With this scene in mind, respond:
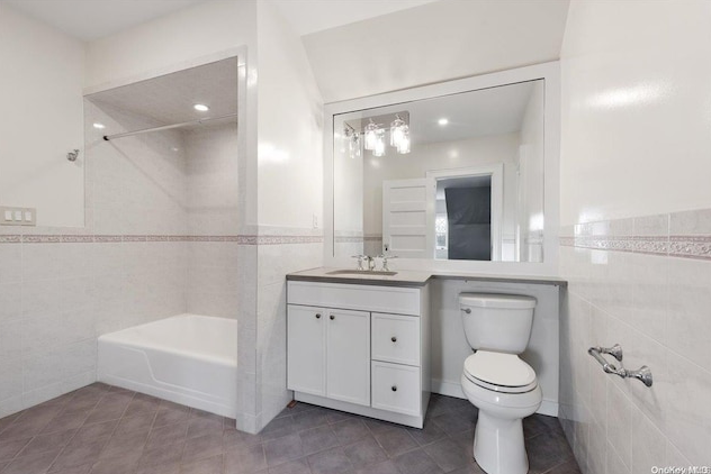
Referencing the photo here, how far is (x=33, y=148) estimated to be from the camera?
1.95 m

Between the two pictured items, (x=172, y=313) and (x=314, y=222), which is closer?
(x=314, y=222)

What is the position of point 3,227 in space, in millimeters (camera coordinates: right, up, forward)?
(-2154, 59, 1814)

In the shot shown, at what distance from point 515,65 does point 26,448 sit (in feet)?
12.0

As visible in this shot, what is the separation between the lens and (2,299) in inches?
71.7

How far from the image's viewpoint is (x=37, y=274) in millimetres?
1978

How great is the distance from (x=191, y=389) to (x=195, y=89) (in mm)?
2104

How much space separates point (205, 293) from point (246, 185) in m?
1.74

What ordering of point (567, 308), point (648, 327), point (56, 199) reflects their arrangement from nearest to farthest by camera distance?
point (648, 327)
point (567, 308)
point (56, 199)

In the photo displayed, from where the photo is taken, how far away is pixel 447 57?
205cm

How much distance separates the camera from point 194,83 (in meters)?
2.08

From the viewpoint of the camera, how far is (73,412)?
1.90 metres

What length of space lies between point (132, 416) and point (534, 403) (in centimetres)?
233

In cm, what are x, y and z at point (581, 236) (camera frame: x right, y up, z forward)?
(113, 0, 150)

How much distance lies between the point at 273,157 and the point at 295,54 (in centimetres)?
83

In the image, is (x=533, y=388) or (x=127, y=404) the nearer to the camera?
(x=533, y=388)

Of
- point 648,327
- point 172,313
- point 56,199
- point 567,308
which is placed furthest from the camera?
point 172,313

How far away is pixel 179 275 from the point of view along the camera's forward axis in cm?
299

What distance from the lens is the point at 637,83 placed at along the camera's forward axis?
99 centimetres

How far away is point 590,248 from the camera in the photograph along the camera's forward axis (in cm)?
138

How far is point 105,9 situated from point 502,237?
3.02 meters

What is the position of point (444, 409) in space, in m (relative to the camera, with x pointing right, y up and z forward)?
(0.59, -1.15, 1.99)
